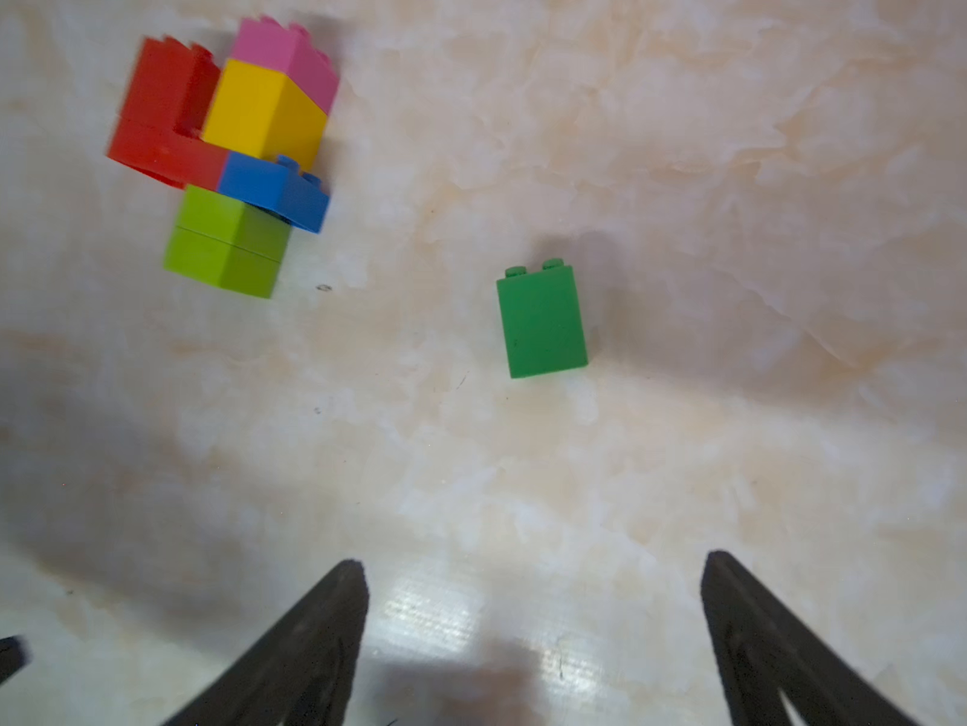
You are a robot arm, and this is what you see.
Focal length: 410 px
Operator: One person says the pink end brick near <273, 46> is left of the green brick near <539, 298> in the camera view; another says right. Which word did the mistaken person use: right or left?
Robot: Right
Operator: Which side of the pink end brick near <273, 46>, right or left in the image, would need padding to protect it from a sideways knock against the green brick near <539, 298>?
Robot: Right
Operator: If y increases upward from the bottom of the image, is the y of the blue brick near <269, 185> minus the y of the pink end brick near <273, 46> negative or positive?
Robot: Negative
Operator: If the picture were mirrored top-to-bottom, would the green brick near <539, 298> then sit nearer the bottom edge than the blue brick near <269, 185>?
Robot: No
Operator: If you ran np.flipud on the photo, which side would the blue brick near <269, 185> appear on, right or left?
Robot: Left
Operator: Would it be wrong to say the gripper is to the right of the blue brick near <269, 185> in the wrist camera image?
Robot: No
